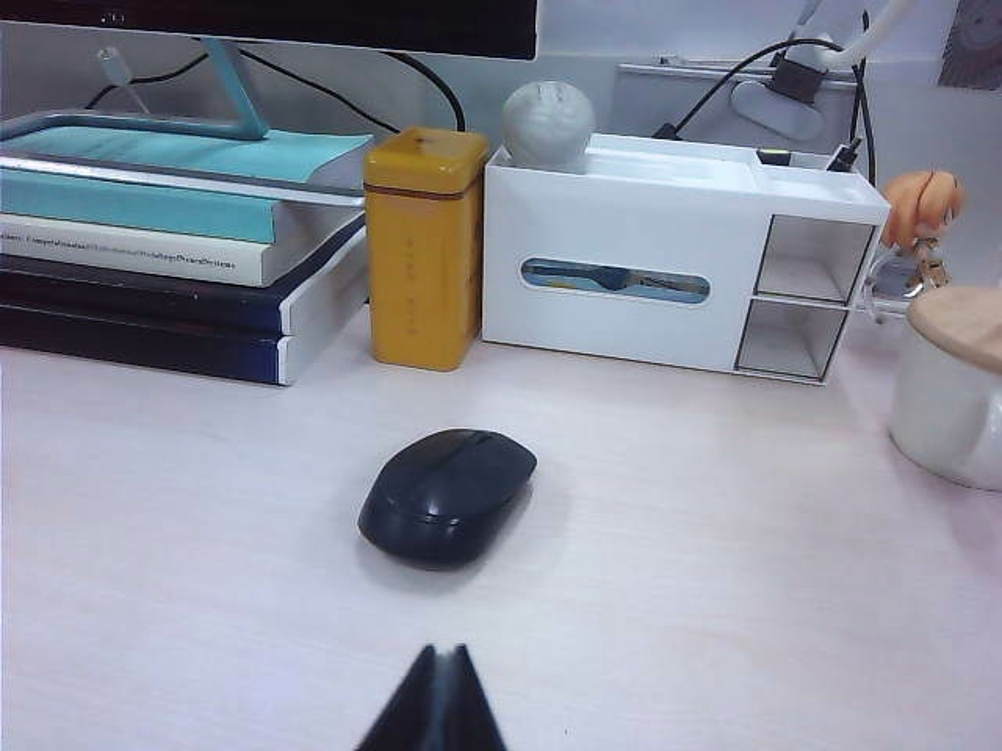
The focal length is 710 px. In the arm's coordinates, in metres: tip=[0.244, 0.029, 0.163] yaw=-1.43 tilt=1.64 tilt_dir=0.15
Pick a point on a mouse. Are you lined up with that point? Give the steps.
Mouse: at (450, 495)
Spot straight below the gripper: below the image
Gap right in the image ≈ -0.017 m
Gap up in the image ≈ 0.180 m
Image right, in the arm's axes = (cos(yaw), sin(yaw)) = (cos(-1.43), sin(-1.43)) = (0.140, -0.990)
Image up, in the arm's axes = (-sin(yaw), cos(yaw)) = (0.990, 0.140)
Move = gap right × image right + gap up × image up = -0.017 × (0.140, -0.990) + 0.180 × (0.990, 0.140) = (0.176, 0.042) m
New position = tip + move = (0.244, 0.029) + (0.176, 0.042) = (0.420, 0.071) m
Distance to move = √(0.176² + 0.042²) = 0.181 m
Lined up (within 0.02 m)? 0.181 ≥ 0.02, so no
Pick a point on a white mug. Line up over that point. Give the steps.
White mug: at (955, 388)
Spot straight below the gripper: below the image
Gap right in the image ≈ 0.228 m
Gap up in the image ≈ 0.248 m
Image right, in the arm's axes = (cos(yaw), sin(yaw)) = (cos(-1.43), sin(-1.43)) = (0.140, -0.990)
Image up, in the arm's axes = (-sin(yaw), cos(yaw)) = (0.990, 0.140)
Move = gap right × image right + gap up × image up = 0.228 × (0.140, -0.990) + 0.248 × (0.990, 0.140) = (0.277, -0.191) m
New position = tip + move = (0.244, 0.029) + (0.277, -0.191) = (0.521, -0.162) m
Distance to move = √(0.277² + (-0.191)²) = 0.336 m
Lined up to begin with (within 0.02 m)? 0.336 ≥ 0.02, so no
